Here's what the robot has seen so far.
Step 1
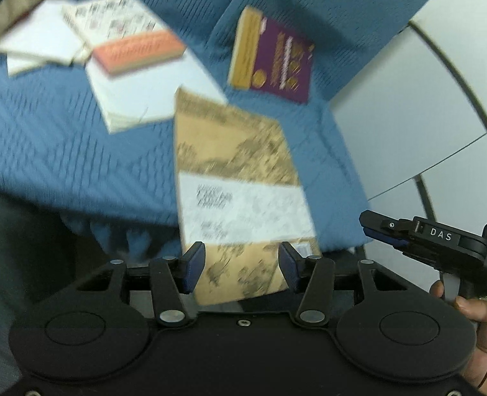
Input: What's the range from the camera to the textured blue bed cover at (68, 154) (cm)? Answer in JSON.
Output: {"value_cm": 19.4}
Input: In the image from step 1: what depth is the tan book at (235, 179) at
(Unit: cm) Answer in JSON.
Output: {"value_cm": 29.5}
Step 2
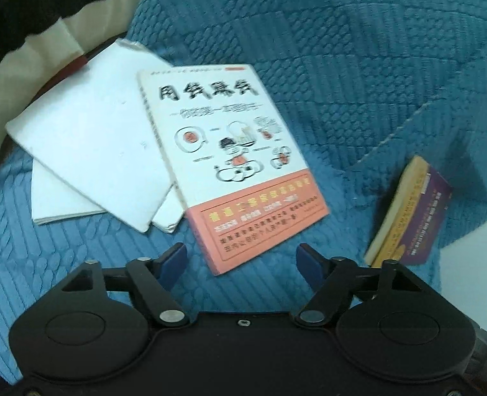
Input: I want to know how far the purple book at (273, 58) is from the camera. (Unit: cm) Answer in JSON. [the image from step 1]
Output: {"value_cm": 39.7}
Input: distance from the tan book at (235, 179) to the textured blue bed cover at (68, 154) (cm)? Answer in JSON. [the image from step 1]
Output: {"value_cm": 20.2}
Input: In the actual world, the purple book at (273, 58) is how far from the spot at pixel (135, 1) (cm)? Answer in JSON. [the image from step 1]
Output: {"value_cm": 30.1}
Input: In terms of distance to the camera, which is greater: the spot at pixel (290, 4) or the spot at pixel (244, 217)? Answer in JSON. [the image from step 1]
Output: {"value": "spot at pixel (290, 4)"}
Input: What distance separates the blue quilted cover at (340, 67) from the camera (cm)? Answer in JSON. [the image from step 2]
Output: {"value_cm": 22.4}
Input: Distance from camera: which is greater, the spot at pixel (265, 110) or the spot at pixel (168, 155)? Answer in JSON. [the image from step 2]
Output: {"value": "spot at pixel (265, 110)"}
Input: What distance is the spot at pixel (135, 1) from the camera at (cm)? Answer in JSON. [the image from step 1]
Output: {"value_cm": 29.5}
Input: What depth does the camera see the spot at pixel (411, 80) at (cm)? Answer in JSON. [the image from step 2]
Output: {"value_cm": 19.7}
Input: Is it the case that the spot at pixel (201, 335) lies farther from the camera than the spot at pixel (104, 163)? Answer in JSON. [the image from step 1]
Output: {"value": false}
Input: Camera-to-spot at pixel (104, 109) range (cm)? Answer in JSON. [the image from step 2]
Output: {"value_cm": 19.5}
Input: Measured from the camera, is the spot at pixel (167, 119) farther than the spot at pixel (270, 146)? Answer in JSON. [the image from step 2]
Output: {"value": false}
